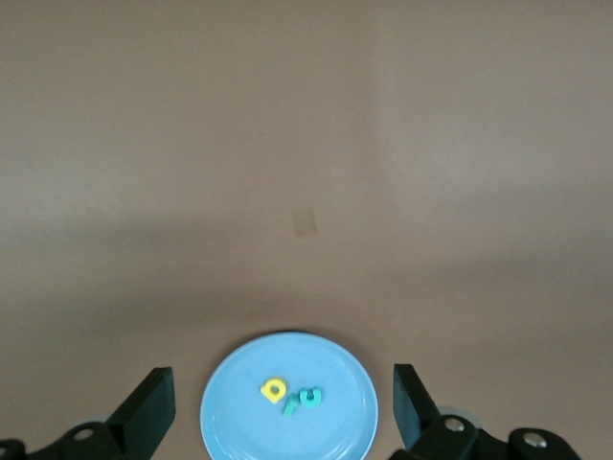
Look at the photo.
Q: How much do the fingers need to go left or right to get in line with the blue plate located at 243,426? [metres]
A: About 0.066m left, I think.
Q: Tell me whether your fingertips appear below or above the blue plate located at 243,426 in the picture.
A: In the picture, the fingertips are above the blue plate located at 243,426.
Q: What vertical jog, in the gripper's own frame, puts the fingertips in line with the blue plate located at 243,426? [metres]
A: You'd move 0.183m down.
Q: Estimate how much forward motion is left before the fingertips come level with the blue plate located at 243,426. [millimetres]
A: It's 248mm.
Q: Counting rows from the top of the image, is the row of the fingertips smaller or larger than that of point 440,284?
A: The row number is larger for the fingertips.
